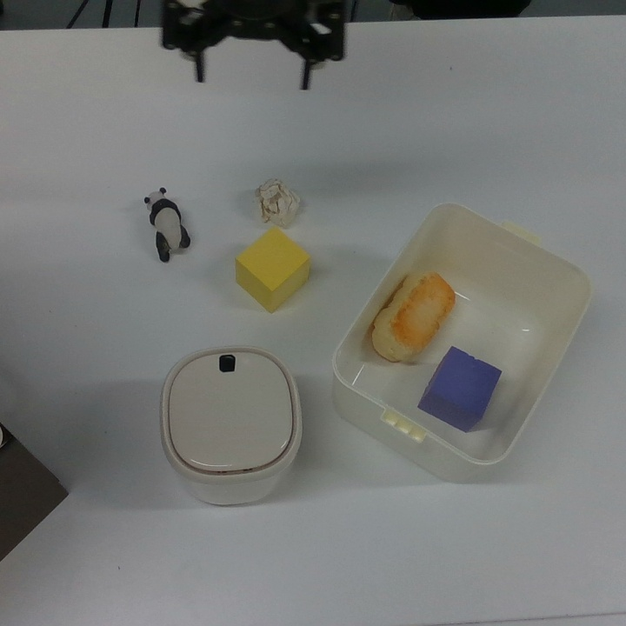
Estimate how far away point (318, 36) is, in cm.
64.4
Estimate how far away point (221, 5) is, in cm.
56.6
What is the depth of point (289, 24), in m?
0.61
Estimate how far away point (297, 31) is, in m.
0.63
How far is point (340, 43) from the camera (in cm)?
62.3
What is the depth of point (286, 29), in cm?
60.9
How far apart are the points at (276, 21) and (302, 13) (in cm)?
2.0
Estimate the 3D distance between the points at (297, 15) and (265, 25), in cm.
2.6
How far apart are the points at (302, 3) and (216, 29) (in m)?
0.07
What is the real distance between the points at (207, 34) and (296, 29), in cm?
7.3
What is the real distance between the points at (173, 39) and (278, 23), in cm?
9.1
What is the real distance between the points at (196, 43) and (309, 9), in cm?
9.9
